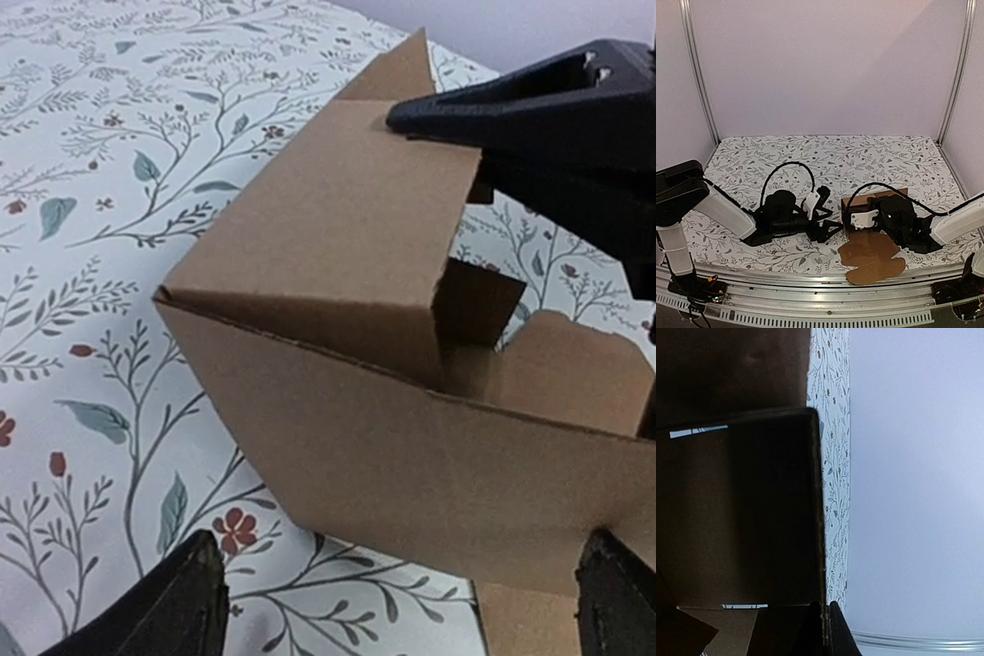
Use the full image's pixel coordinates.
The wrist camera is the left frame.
Input: Vertical offset of the paper box at (374, 332) w.r.t. gripper axis, gripper frame. A rough figure will do. Don't use digits.
Output: up: four centimetres
Input: Looking down the gripper's axis, how far ahead of the tips is the paper box at (374, 332)? A rough figure will do. Don't use digits.
Output: two centimetres
